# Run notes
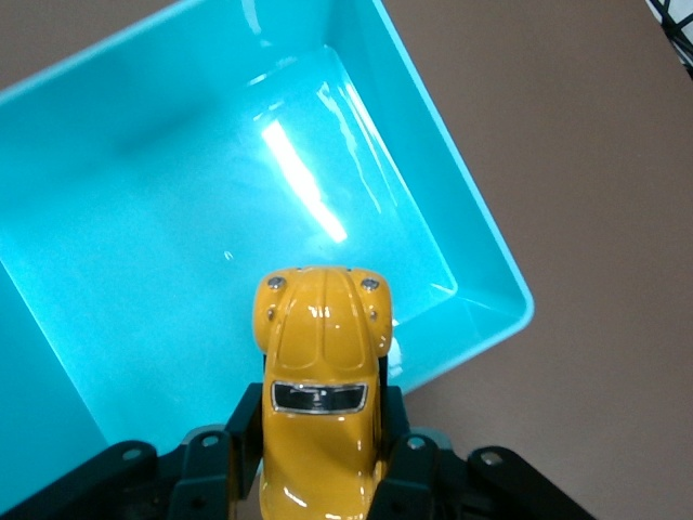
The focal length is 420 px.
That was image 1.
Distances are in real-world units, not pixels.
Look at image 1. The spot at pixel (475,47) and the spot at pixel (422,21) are 47 mm apart.
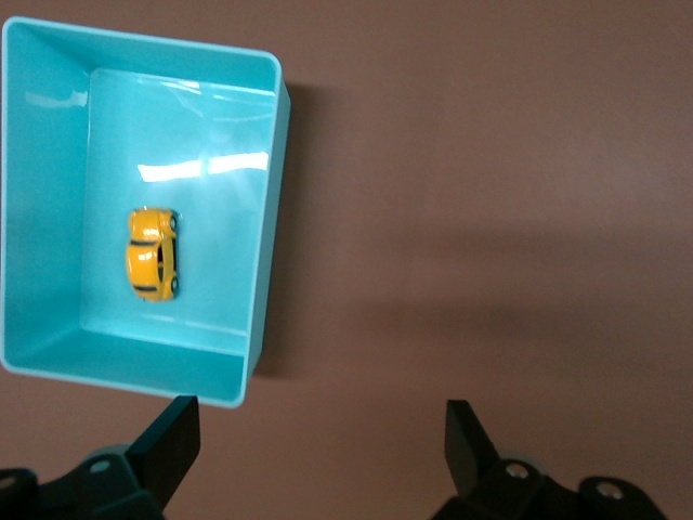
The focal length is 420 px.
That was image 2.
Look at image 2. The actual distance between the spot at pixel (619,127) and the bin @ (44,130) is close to 593 mm.
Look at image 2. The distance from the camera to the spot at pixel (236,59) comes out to 365 mm.
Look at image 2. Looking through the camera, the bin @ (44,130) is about 416 mm away.
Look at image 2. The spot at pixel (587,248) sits 463 mm from the camera.
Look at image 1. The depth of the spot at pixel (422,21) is 330 mm.
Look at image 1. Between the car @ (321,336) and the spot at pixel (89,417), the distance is 283 mm.
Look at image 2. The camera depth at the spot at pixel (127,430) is 522 mm.
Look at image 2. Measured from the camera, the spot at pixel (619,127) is 442 mm away.
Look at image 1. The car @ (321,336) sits 136 mm from the camera.
